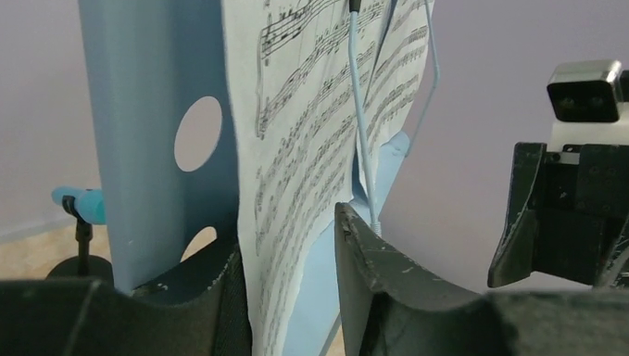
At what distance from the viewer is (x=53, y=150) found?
0.66 m

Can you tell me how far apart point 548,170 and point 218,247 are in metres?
0.30

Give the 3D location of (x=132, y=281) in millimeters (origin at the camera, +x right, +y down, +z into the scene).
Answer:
(-44, 25, 95)

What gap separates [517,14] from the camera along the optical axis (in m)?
0.76

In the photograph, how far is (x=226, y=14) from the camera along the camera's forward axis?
78 millimetres

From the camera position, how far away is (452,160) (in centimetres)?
91.0

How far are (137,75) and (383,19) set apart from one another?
19.7 cm

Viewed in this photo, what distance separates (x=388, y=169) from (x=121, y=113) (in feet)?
1.09

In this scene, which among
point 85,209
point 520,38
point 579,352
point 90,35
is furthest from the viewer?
point 520,38

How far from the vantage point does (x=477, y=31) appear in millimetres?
810

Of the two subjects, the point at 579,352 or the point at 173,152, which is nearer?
the point at 579,352

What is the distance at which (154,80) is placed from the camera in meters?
0.08

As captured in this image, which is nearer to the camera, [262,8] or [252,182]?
[262,8]

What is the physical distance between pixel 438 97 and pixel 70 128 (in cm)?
74.0

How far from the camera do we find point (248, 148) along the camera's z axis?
0.11 meters

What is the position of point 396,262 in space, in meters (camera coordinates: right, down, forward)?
(0.018, 0.019, 0.091)

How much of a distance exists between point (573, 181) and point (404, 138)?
0.17 metres

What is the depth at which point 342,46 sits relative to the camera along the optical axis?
7.13 inches

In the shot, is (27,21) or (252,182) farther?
(27,21)

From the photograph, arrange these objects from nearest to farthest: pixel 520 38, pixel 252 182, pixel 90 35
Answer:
pixel 90 35, pixel 252 182, pixel 520 38

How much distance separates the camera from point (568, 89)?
29.7 centimetres

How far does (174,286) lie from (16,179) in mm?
742

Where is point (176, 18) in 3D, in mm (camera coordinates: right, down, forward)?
(-28, -32, 77)
